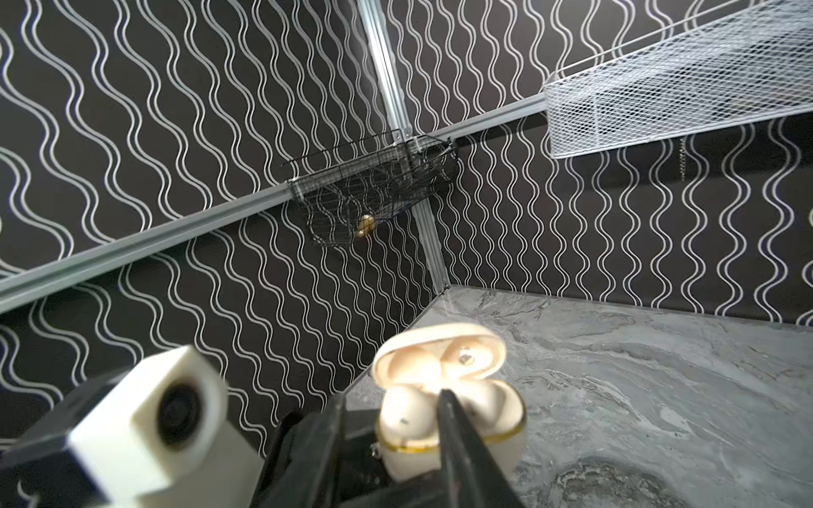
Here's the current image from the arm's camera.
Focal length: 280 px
1. I want to know the distance between the gripper fingertips and the white earbud at (407,418). [m]
approx. 0.009 m
